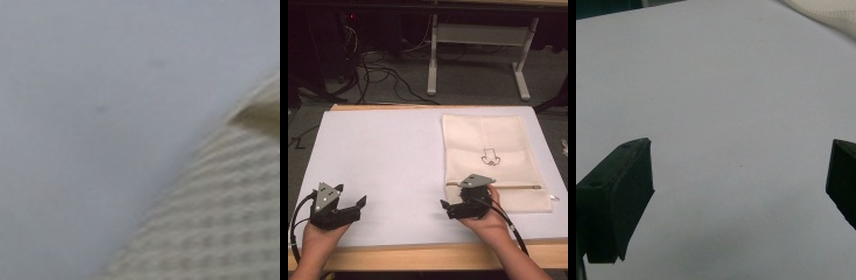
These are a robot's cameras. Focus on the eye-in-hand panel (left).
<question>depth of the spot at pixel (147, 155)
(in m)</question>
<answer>0.150</answer>
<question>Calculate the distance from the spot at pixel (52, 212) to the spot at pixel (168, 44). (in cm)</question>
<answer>6.4</answer>
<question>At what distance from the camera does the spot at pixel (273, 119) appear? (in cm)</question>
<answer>15.3</answer>
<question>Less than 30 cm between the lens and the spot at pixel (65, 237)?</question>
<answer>yes</answer>
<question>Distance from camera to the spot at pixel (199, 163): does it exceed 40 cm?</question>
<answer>no</answer>
